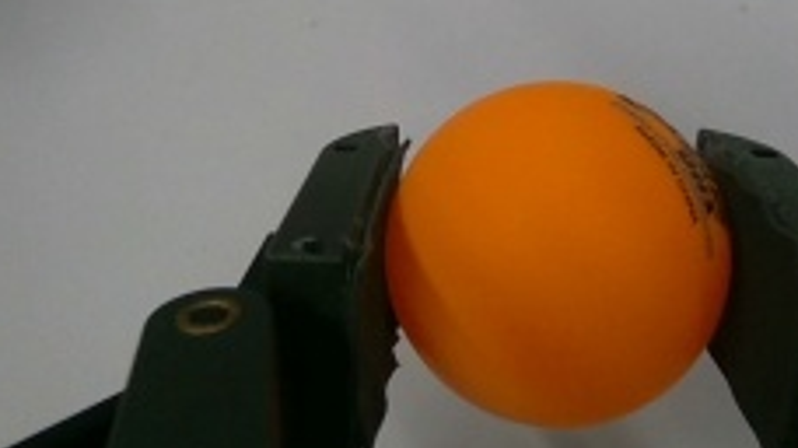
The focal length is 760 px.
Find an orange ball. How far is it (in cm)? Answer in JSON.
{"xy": [558, 243], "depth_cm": 7.5}
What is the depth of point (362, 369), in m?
0.074
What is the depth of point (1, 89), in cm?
19.0
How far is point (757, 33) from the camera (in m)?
0.179
